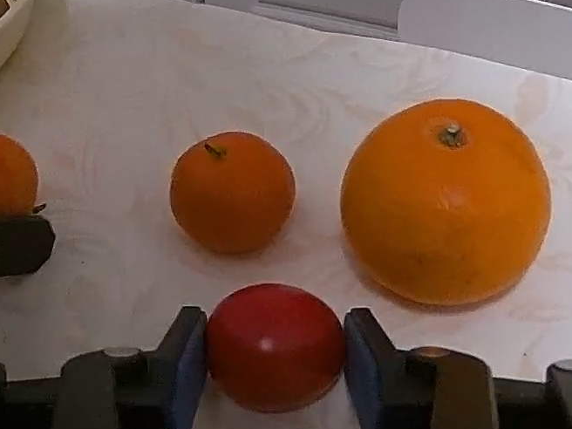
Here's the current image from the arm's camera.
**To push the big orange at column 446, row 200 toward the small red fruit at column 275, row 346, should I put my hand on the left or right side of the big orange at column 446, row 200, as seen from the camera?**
right

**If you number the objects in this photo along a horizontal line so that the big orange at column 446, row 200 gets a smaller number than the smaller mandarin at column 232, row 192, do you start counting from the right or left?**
right

